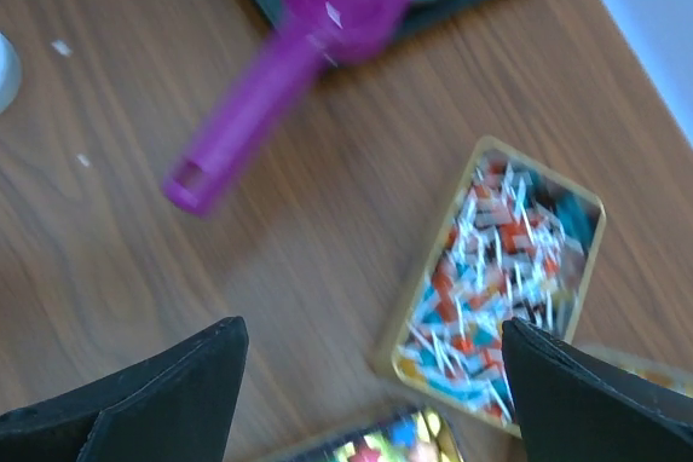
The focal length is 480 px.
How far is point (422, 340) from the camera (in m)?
0.344
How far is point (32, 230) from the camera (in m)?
0.310
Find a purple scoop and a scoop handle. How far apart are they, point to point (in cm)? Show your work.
Purple scoop: at (344, 17), depth: about 24.5 cm
Scoop handle: at (289, 63), depth: about 23.8 cm
Difference in the image plane: about 3.8 cm
Depth difference = 24.5 - 23.8 = 0.7 cm
Total distance = sqrt(difference in the image plane^2 + depth difference^2) = sqrt(3.8^2 + 0.7^2) = 3.9 cm
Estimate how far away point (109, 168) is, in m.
0.331
